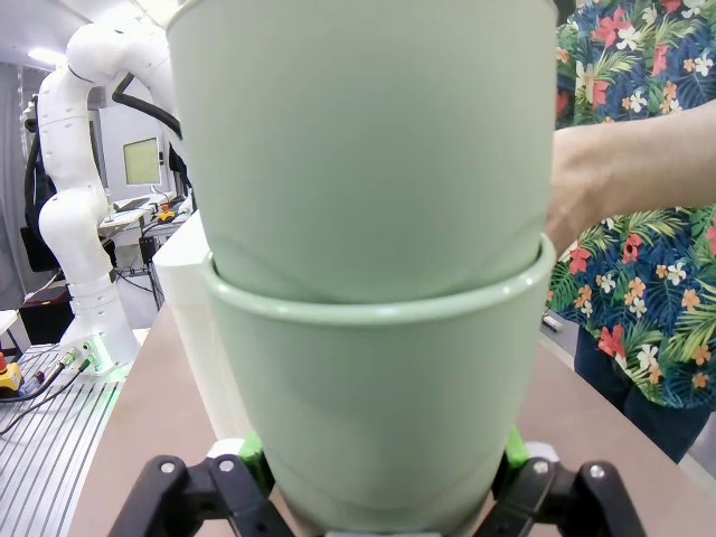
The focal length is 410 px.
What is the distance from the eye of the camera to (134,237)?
2231 millimetres

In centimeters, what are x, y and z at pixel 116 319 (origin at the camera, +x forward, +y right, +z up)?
(82.4, -53.2, -8.6)

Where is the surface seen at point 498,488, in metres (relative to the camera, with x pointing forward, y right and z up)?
(0.099, 0.042, -0.058)

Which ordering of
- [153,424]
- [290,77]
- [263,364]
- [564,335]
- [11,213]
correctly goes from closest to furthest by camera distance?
[290,77]
[263,364]
[153,424]
[564,335]
[11,213]

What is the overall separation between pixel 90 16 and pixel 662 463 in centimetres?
406.6

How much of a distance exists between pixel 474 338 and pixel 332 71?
4.5 cm

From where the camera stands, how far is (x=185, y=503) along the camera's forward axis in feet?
0.28

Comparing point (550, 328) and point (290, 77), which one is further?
point (550, 328)

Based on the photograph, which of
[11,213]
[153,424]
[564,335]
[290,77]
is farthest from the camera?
[11,213]

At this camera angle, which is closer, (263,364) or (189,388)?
(263,364)

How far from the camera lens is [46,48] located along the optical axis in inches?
99.03

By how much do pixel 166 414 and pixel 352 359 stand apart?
49.1 centimetres

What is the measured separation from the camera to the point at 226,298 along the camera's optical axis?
0.221 feet

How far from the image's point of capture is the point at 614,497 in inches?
2.74

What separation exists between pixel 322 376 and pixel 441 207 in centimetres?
3.3

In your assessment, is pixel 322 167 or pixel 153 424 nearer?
pixel 322 167

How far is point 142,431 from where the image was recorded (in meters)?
0.43

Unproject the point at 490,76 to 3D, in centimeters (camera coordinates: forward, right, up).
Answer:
(4.9, 1.9, 2.8)

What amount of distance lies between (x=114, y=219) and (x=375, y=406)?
8.162 feet

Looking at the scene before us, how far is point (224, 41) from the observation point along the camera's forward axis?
0.05m

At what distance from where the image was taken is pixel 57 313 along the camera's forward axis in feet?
7.04

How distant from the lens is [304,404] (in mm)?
71

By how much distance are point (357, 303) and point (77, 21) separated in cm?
397.6
